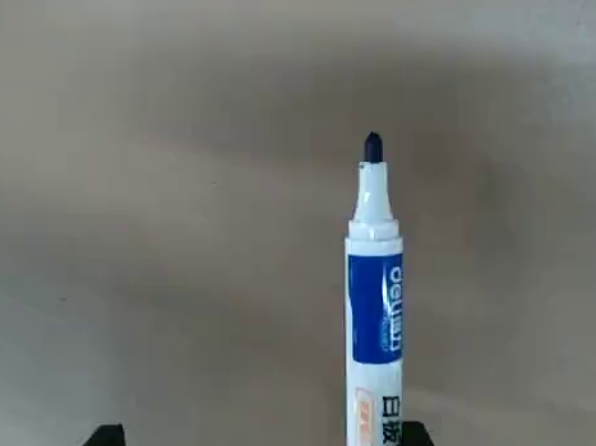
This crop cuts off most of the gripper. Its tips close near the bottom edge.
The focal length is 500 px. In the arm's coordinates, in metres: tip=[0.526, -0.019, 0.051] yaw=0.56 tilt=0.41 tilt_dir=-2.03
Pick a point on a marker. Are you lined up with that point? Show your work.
Marker: at (374, 272)
Going straight down, the gripper lands at: (312, 356)
Offset right in the image ≈ 0.034 m
Offset up in the image ≈ 0.061 m
Image right, in the arm's axes = (cos(yaw), sin(yaw)) = (cos(0.56), sin(0.56)) = (0.847, 0.531)
Image up, in the arm's axes = (-sin(yaw), cos(yaw)) = (-0.531, 0.847)
Move = offset right × image right + offset up × image up = 0.034 × (0.847, 0.531) + 0.061 × (-0.531, 0.847) = (-0.004, 0.070) m
Goal = tip + move = (0.526, -0.019) + (-0.004, 0.070) = (0.522, 0.051) m
Length of the move = √((-0.004)² + 0.070²) = 0.070 m
Lined up (within 0.02 m)? 0.070 ≥ 0.02, so no
